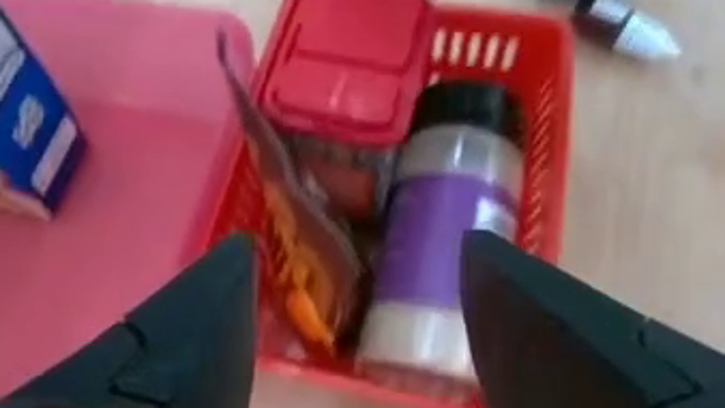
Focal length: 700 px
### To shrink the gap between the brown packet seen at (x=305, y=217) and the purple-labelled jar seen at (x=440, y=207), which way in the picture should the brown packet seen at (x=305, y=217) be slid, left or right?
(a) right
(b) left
(a)

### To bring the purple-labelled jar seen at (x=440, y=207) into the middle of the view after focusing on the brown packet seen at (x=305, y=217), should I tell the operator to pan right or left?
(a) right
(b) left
(a)

